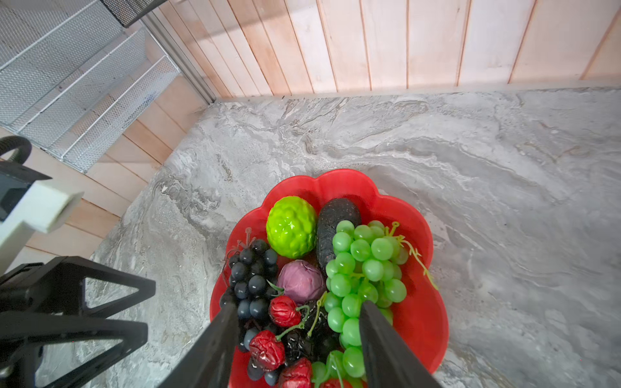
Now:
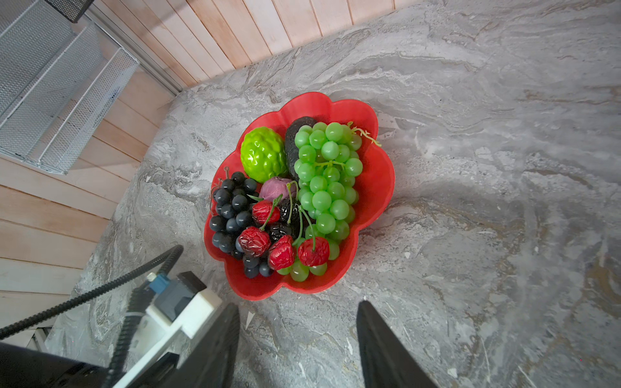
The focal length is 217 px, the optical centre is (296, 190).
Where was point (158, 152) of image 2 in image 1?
[180, 163]
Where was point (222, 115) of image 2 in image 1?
[251, 146]
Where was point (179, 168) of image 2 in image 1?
[197, 189]
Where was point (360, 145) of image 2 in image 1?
[405, 262]
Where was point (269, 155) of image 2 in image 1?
[298, 235]
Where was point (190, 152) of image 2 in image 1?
[211, 175]
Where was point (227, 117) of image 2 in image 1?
[256, 151]
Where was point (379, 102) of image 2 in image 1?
[429, 199]
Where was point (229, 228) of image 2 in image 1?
[240, 312]
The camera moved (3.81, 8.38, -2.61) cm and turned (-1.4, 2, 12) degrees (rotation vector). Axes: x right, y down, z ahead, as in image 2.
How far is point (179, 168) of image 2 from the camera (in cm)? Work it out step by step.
In image 1: (197, 189)
Lens distortion: small
Corrected for the turn = (197, 189) rotated by (1.4, -2, -12) degrees = (189, 205)
Shift in y = 205 - 168 = 37 px
Pixels from centre = 205 - 190 = 15 px
Depth = (focal length * move down - pixels from centre * move ahead) / shift = (217 * 8.38 - 15 * (-2.61)) / 37 = (1818.46 - (-39.15)) / 37 = 1857.61 / 37 = 50.2 cm
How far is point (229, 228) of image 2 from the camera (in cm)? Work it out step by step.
In image 1: (240, 312)
Lens distortion: small, but non-square pixels can throw off triangulation
Depth by eye ≈ 25.4 cm
